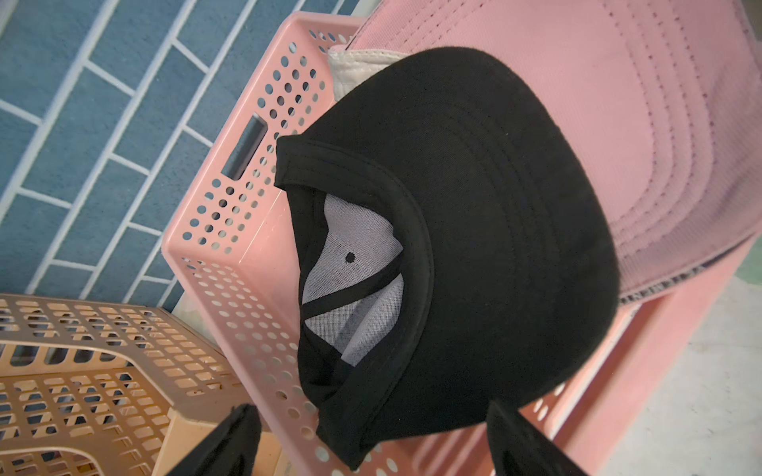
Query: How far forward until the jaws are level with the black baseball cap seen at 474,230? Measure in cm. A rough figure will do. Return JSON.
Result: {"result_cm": 4}
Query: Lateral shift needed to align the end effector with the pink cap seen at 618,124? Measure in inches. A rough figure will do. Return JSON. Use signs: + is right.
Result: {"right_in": 4}
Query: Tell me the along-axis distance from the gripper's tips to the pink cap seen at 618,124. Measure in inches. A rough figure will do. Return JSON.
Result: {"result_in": 2}
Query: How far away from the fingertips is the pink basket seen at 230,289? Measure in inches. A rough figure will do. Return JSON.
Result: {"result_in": 8}
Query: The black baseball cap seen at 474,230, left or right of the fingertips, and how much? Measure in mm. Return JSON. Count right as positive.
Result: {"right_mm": 43}
